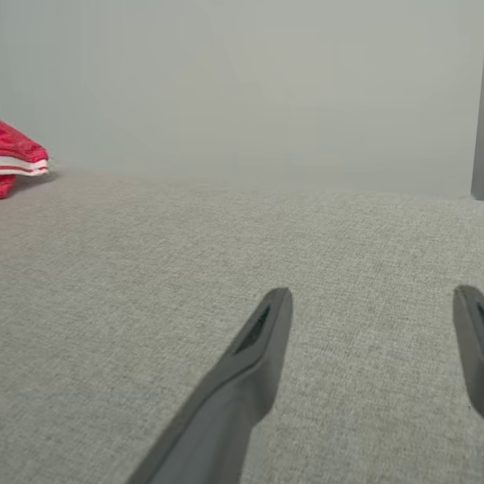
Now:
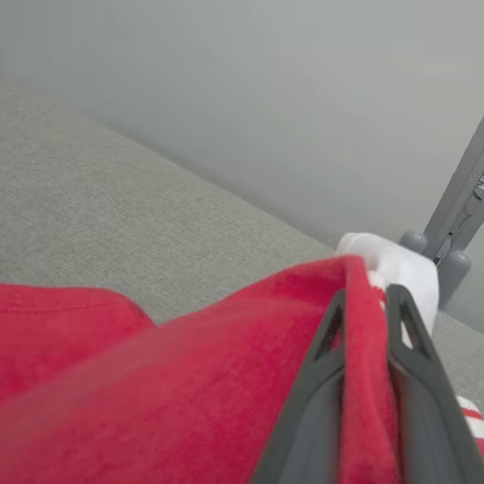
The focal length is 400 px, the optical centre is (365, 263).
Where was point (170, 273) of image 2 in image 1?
[248, 213]
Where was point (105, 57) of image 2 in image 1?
[137, 159]
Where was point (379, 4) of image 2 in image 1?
[352, 2]
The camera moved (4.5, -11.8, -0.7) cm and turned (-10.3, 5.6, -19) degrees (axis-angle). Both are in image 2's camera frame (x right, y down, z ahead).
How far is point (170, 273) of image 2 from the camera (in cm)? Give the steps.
Same point in image 1: (248, 213)
Lens distortion: small
With the camera's turn undone = (248, 213) rotated by (10.3, -5.6, 19) degrees = (235, 90)
Disparity in y = 90 − 273 = -183 px
Pixels from centre = 90 − 263 = -173 px
Depth = (focal length × move down − pixels from centre × move ahead) ÷ disparity = (400 × (-11.8) − (-173) × (-0.7)) ÷ (-183) = (-4720 − 121.1) ÷ (-183) = -4841.1 ÷ (-183) = 26.5 cm
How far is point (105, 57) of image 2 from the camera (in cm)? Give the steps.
Same point in image 1: (137, 159)
Lens distortion: too large to triangulate
Estimated depth ≈ 65.7 cm
